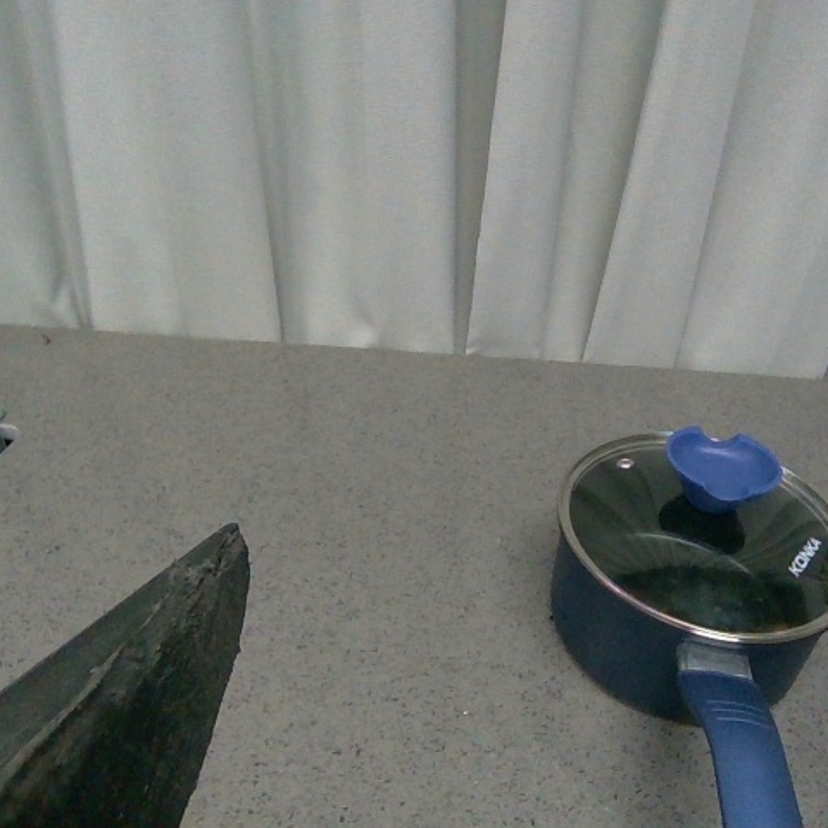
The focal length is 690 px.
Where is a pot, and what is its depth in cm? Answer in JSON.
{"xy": [687, 639], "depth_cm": 33.7}
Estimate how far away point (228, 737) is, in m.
0.360
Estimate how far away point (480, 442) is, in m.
0.602
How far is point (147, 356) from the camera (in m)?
0.691
